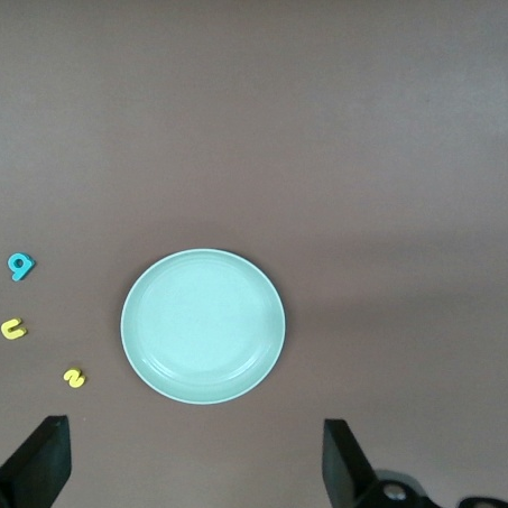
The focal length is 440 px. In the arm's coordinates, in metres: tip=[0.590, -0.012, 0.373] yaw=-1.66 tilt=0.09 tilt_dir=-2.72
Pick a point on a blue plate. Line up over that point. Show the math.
Blue plate: pixel (202, 314)
Where the gripper would land: (204, 262)
Offset right in the picture ~ -0.004 m
Offset up in the picture ~ -0.067 m
Picture right, in the arm's axes = (cos(yaw), sin(yaw)) = (cos(-1.66), sin(-1.66)) = (-0.089, -0.996)
Picture up, in the arm's axes = (-sin(yaw), cos(yaw)) = (0.996, -0.089)
Move = offset right * picture right + offset up * picture up = -0.004 * (-0.089, -0.996) + (-0.067) * (0.996, -0.089) = (-0.066, 0.010) m
New position = tip + move = (0.590, -0.012) + (-0.066, 0.010) = (0.524, -0.002) m
Length of the move = sqrt((-0.066)**2 + 0.010**2) = 0.067 m
Already lined up (within 0.02 m)? 0.067 >= 0.02, so no
